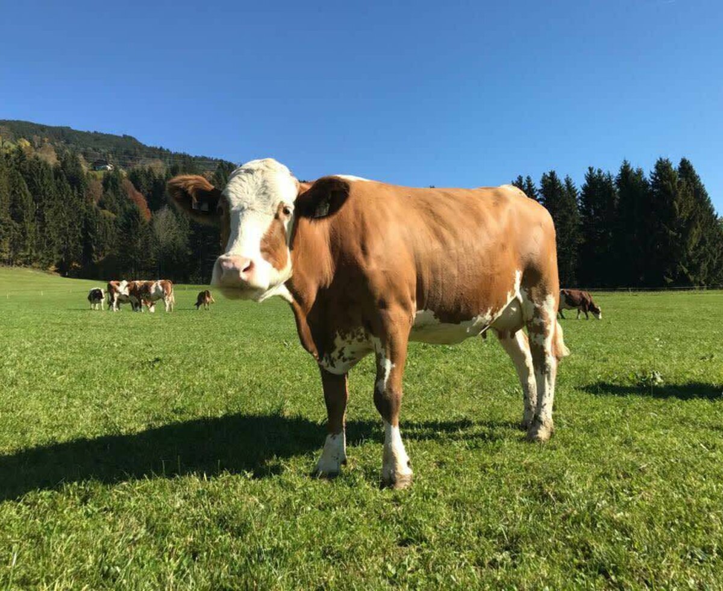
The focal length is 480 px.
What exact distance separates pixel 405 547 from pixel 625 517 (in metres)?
1.65

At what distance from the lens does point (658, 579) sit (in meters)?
2.80

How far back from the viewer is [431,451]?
5.21 m

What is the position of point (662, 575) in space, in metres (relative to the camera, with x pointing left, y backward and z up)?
(-1.78, -2.83, -1.66)

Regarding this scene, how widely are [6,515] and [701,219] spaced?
3066 inches

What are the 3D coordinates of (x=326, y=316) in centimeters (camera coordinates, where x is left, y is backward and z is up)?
(34, -466, -20)

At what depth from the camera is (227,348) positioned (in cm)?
1366

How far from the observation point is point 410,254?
4.79 metres

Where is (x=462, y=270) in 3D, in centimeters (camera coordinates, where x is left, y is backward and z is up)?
(-109, -516, 27)

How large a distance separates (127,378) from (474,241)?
731 cm

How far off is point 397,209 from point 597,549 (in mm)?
3386

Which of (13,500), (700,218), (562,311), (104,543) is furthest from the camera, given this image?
(700,218)

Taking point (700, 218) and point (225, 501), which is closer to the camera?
point (225, 501)

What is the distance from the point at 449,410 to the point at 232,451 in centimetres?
324

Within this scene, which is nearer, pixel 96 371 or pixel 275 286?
pixel 275 286

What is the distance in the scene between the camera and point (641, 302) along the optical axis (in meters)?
40.6

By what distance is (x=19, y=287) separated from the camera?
66.8 m

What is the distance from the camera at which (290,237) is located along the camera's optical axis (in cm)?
421

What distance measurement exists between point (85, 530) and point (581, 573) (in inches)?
133

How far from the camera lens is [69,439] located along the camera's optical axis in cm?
564

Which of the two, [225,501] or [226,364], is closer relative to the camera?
[225,501]

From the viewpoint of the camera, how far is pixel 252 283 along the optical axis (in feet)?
11.8

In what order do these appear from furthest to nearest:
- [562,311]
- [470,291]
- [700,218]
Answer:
[700,218], [562,311], [470,291]
